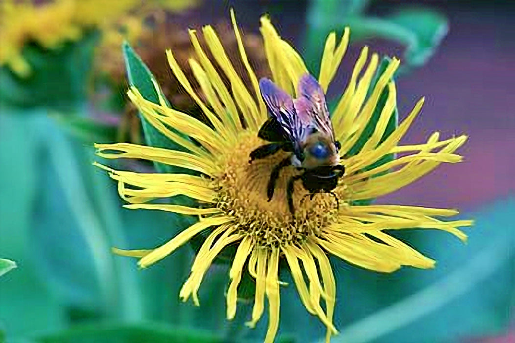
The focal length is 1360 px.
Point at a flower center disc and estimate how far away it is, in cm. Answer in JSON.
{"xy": [255, 199], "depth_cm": 24.9}
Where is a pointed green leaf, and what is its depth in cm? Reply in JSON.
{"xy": [151, 95], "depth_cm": 24.3}
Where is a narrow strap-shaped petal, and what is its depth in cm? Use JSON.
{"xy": [155, 156], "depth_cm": 24.0}
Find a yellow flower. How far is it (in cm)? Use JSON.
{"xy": [247, 182], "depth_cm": 25.1}
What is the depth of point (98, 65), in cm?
32.8
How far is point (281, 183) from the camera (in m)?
0.251
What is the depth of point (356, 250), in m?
0.235
